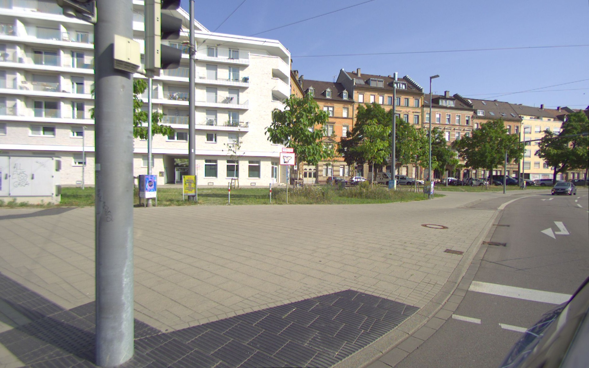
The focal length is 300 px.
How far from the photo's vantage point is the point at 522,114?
70975 millimetres

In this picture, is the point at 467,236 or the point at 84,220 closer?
the point at 467,236

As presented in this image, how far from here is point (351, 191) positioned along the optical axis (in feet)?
68.9

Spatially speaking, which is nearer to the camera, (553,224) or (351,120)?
(553,224)

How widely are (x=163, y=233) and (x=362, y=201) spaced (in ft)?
36.6

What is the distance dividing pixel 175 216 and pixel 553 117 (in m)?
97.0

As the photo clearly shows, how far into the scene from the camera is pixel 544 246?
710 cm

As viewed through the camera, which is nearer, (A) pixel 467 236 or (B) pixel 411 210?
(A) pixel 467 236

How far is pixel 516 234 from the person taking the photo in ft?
27.9

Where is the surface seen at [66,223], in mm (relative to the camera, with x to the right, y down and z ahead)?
(-5994, 1107, 8140)

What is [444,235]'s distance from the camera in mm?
7840

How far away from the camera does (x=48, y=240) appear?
620cm

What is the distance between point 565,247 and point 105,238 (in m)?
10.2

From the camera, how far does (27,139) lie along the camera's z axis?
33.6 meters

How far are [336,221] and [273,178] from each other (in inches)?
1294

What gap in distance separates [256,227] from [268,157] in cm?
3286

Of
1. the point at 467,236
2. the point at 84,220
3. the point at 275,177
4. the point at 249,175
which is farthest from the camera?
the point at 275,177

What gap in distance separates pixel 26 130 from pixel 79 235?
36.9 m

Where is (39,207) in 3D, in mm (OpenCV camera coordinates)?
(-9317, 952, 11303)

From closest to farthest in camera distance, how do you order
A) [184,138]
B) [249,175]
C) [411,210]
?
[411,210], [184,138], [249,175]

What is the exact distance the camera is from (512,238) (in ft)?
26.2

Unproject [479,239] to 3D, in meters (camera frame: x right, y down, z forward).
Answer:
(4.71, 1.40, 7.58)

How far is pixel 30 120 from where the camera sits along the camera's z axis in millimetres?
33254
